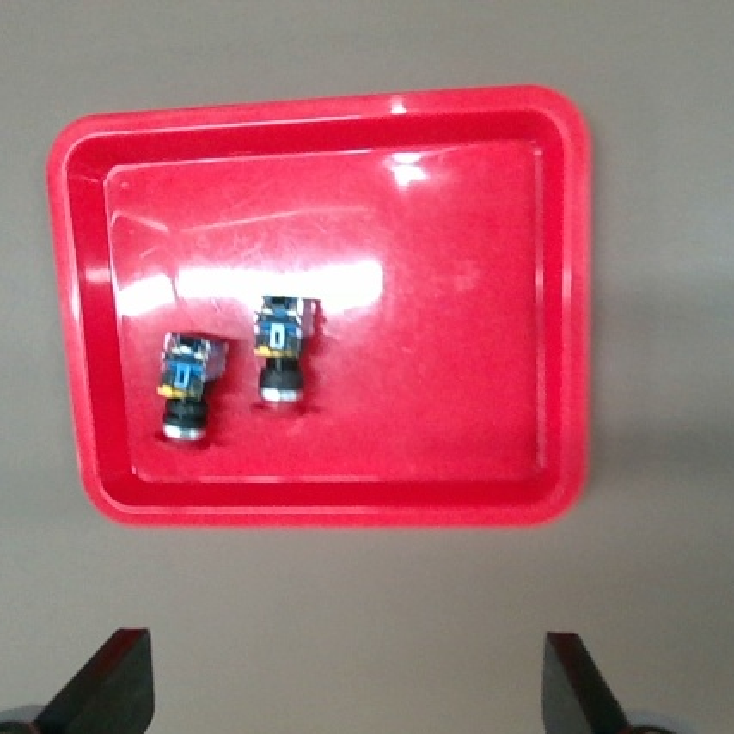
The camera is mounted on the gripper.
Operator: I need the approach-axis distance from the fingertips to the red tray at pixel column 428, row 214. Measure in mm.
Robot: 276 mm in the pointing direction.
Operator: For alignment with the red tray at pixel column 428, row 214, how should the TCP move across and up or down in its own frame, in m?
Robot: Shift 0.03 m to the right and 0.17 m up.
